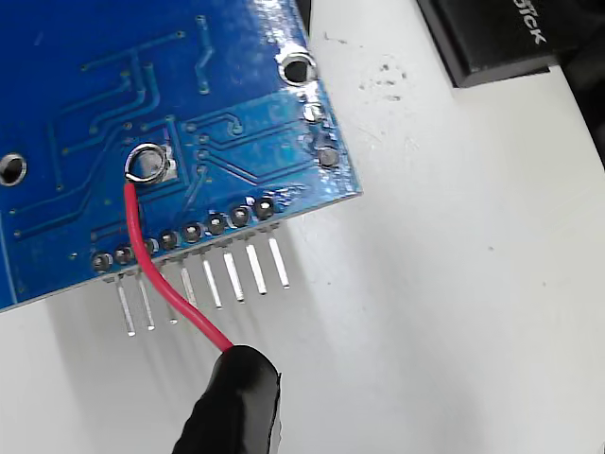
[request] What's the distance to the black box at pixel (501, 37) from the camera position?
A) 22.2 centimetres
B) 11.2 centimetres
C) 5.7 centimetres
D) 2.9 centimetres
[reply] A) 22.2 centimetres
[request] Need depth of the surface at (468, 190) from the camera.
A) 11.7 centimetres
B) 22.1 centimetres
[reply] B) 22.1 centimetres
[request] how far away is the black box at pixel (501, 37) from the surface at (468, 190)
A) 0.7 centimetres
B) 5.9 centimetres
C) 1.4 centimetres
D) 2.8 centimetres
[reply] B) 5.9 centimetres
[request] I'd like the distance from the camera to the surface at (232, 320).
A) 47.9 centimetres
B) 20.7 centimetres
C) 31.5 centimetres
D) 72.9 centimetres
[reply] B) 20.7 centimetres
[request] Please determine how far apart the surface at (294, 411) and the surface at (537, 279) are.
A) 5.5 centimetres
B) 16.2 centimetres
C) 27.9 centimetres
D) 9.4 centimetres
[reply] D) 9.4 centimetres
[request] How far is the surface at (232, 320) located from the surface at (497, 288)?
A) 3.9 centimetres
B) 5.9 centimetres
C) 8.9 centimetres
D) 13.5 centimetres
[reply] C) 8.9 centimetres
